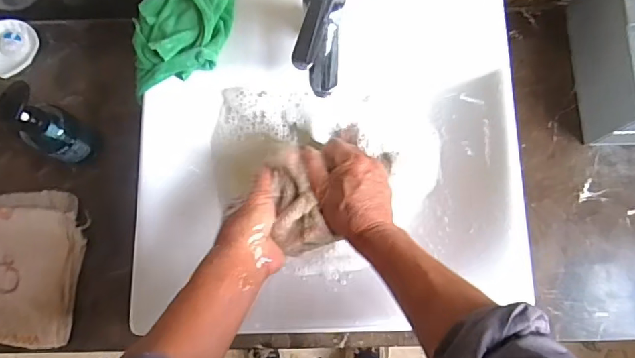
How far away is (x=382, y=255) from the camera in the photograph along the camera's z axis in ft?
1.57

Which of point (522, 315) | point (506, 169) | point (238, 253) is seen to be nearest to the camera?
point (522, 315)

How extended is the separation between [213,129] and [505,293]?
1.406 feet

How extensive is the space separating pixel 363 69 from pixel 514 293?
0.35 meters

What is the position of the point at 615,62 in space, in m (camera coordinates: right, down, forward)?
(0.403, -0.158, 0.633)

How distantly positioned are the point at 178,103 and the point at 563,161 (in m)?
0.57

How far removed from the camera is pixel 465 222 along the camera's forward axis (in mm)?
593

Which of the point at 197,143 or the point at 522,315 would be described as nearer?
the point at 522,315

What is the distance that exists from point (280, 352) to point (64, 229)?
0.76m

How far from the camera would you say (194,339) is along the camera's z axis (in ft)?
1.38

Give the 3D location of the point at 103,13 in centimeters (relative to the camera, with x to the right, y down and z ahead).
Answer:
(-33.9, -26.2, 75.4)

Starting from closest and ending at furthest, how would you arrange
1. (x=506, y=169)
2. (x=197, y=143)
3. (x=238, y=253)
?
1. (x=238, y=253)
2. (x=506, y=169)
3. (x=197, y=143)

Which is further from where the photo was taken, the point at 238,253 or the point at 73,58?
the point at 73,58

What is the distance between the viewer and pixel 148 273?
0.58 meters

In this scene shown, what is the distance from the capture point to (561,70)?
74.8 centimetres

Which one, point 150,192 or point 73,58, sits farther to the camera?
point 73,58

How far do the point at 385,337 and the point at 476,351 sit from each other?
32.8 centimetres

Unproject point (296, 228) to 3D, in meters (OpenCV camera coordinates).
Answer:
(-0.024, 0.056, 0.531)

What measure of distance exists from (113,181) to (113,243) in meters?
0.10

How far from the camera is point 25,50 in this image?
801 millimetres

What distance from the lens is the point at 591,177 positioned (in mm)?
708

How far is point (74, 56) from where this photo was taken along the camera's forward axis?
2.670ft

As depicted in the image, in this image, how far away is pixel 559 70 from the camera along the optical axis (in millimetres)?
748
